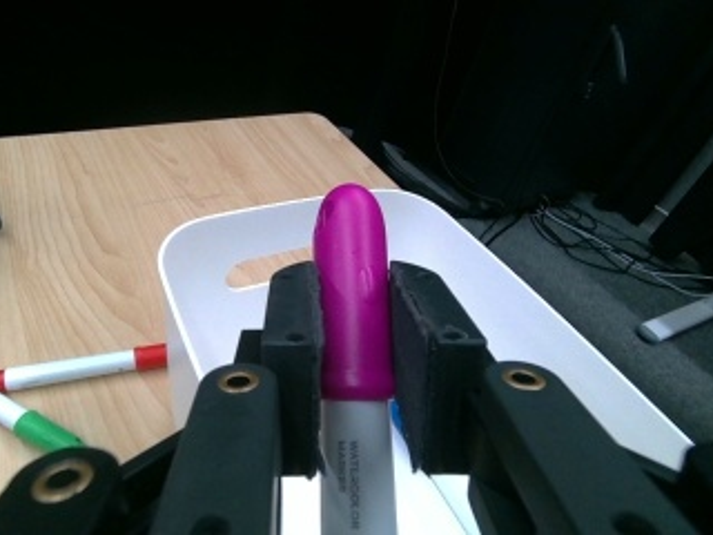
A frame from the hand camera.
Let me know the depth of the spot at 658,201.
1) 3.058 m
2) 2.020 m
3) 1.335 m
2)
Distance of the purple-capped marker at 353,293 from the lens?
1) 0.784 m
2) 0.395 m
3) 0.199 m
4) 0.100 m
4)
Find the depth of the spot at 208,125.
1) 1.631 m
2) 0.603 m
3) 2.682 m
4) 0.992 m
2)
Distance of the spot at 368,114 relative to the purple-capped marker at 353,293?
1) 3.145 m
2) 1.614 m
2)
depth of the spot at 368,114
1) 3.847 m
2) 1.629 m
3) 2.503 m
2)
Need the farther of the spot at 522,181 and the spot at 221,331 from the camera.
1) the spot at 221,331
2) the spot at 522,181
2)
